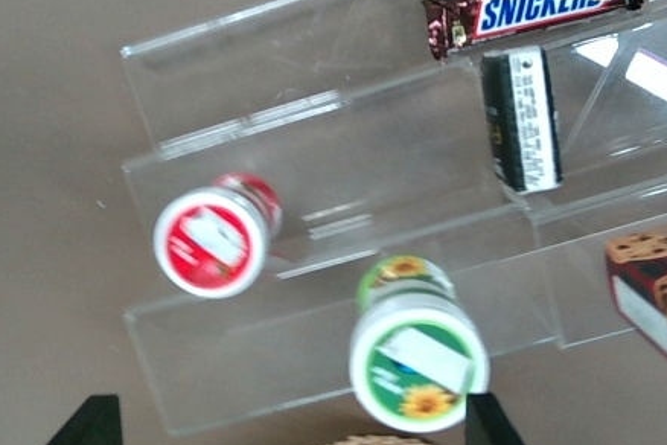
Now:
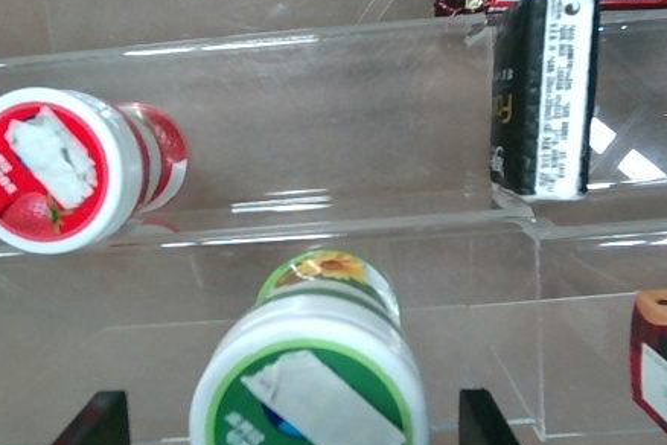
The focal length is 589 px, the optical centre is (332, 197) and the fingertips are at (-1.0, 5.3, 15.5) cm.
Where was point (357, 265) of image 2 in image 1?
[419, 263]
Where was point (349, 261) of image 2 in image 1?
[414, 261]
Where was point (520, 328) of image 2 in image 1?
[533, 279]
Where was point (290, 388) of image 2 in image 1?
[404, 348]
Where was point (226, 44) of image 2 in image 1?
[286, 117]
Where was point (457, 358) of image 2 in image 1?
[496, 308]
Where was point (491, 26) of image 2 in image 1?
[475, 67]
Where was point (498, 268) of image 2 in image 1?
[511, 244]
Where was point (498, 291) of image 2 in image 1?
[515, 254]
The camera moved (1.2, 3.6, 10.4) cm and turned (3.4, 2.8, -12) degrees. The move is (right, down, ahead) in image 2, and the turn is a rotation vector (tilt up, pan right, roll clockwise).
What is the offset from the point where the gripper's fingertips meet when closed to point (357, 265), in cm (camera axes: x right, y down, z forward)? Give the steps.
In image 1: (419, 263)
Lens distortion: small
Corrected for the turn = (419, 263) rotated by (-3.4, -2.8, 12) degrees = (371, 312)
Parallax in y = 312 - 265 = 47 px
Pixels from centre = 312 - 197 = 115 px
Depth = (focal length · move down - pixels from centre · move ahead) / parallax = (589 · 3.6 - 115 · 10.4) / 47 = (2120.4 - 1196) / 47 = 924.4 / 47 = 19.7 cm
Right of the camera = (x - centre x) · depth / focal length = (357 - 332) · 19.7 / 589 = 0.8 cm
Down from the camera = (y - centre y) · depth / focal length = (265 - 197) · 19.7 / 589 = 2.3 cm
From the fingertips = (right, down, depth) - fingertips = (0.8, 2.3, 19.7) - (-1.0, 5.3, 15.5) = (1.8, -3.0, 4.2) cm
Between the fingers? no
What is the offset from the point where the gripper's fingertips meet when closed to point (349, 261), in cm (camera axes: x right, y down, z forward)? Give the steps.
In image 1: (414, 261)
Lens distortion: small
Corrected for the turn = (414, 261) rotated by (-3.4, -2.8, 12) degrees = (367, 309)
Parallax in y = 309 - 261 = 48 px
Pixels from centre = 309 - 197 = 112 px
Depth = (focal length · move down - pixels from centre · move ahead) / parallax = (589 · 3.6 - 112 · 10.4) / 48 = (2120.4 - 1164.8) / 48 = 955.6 / 48 = 19.9 cm
Right of the camera = (x - centre x) · depth / focal length = (349 - 332) · 19.9 / 589 = 0.6 cm
Down from the camera = (y - centre y) · depth / focal length = (261 - 197) · 19.9 / 589 = 2.2 cm
From the fingertips = (right, down, depth) - fingertips = (0.6, 2.2, 19.9) - (-1.0, 5.3, 15.5) = (1.6, -3.1, 4.4) cm
Between the fingers? no
